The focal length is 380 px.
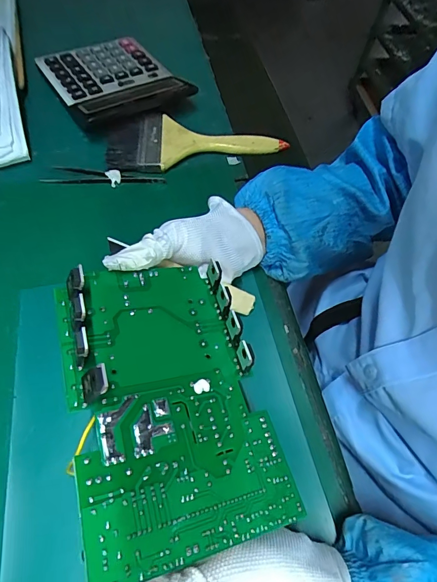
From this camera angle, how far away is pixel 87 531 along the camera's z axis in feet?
0.591

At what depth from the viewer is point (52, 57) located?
0.511m

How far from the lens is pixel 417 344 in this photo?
0.908 feet

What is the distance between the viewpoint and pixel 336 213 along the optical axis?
361 mm

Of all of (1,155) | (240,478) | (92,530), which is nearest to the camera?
(92,530)

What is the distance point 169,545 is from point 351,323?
0.293 metres

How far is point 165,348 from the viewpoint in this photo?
25.0 cm

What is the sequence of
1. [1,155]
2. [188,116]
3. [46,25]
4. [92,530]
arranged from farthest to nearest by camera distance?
[46,25]
[188,116]
[1,155]
[92,530]

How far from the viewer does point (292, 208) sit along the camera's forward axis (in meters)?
0.344

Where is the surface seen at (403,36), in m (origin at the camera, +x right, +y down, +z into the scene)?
(0.705, -0.968, 1.461)

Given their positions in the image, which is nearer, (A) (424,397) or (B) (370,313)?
(A) (424,397)

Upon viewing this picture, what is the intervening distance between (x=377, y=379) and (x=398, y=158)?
0.203m

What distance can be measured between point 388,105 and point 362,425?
11.73 inches

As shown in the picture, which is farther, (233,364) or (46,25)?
(46,25)

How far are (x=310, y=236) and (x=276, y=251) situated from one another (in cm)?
3.3

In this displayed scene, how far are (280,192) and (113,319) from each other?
0.622ft

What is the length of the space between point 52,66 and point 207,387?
0.494m

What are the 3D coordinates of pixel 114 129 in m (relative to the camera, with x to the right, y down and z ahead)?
(-0.119, -0.186, 0.442)

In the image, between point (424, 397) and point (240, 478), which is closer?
point (240, 478)

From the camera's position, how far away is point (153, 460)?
0.207 metres

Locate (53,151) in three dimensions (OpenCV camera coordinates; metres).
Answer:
(-0.190, -0.160, 0.441)

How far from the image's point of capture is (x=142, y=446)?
0.689 feet

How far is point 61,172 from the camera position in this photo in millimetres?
421
